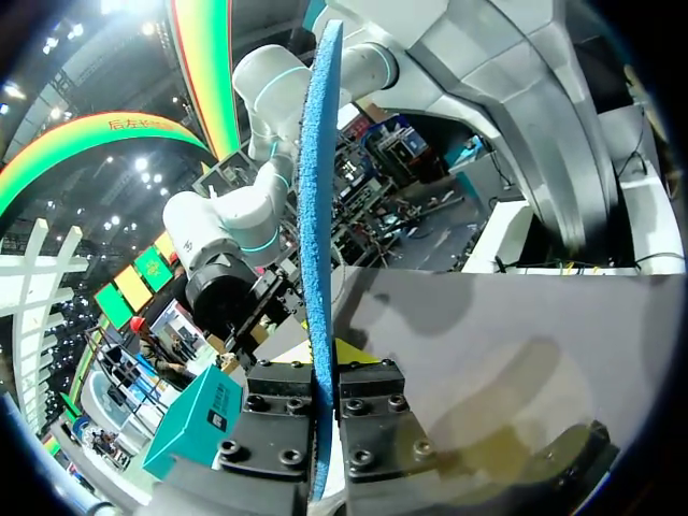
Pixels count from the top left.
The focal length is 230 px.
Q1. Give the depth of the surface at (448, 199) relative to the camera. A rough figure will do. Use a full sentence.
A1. Seen from the camera, the surface at (448, 199) lies at a depth of 101 inches.

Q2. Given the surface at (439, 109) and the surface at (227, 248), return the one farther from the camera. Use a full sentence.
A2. Of the pair the surface at (439, 109) and the surface at (227, 248), the one farther out is the surface at (439, 109).

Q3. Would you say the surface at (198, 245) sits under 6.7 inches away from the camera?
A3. no

